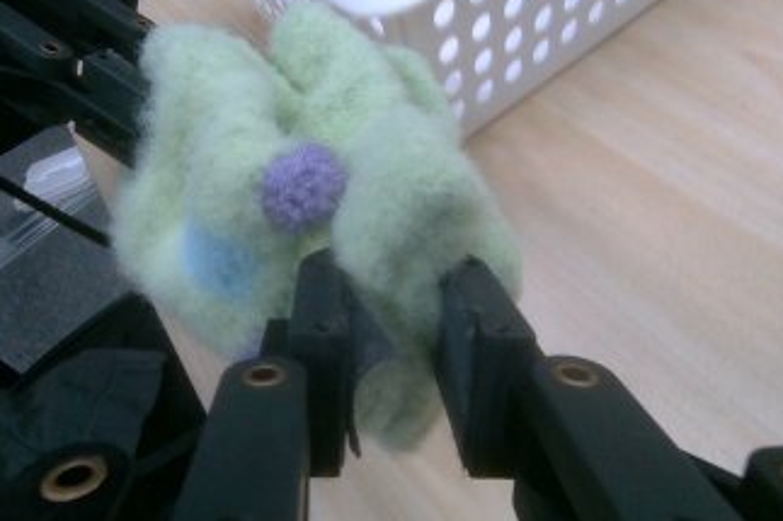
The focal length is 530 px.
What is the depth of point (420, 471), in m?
0.169
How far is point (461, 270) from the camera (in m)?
0.092
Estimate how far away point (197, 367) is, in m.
0.214
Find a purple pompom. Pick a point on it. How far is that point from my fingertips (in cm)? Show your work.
Where the fingertips would meet: pixel (380, 285), depth ≈ 11.2 cm
Purple pompom: pixel (304, 187), depth ≈ 9.4 cm
Ahead = object depth - fingertip depth = 9.4 - 11.2 = -1.8 cm
Right of the fingertips ≈ -1.5 cm
Down from the fingertips ≈ -1.8 cm
Total distance = √(ahead² + right² + down²) = √((-1.8)² + (-1.5)² + (-1.8)²) = 3.0 cm
